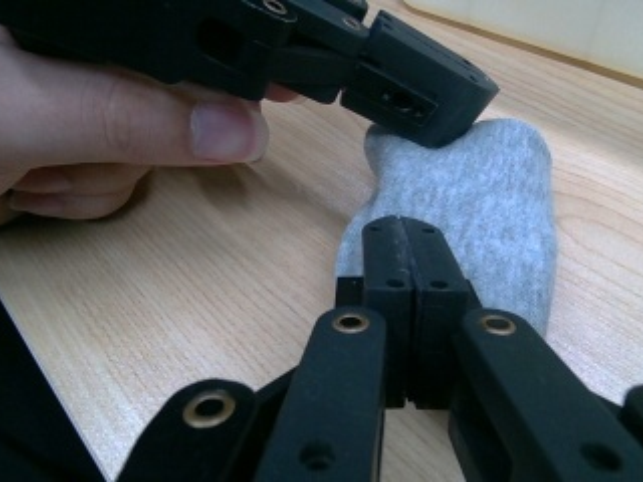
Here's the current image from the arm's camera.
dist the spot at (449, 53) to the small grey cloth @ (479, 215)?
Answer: Just about 5.3 cm.
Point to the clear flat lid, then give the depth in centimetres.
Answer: I don't see the clear flat lid anywhere in the frame.
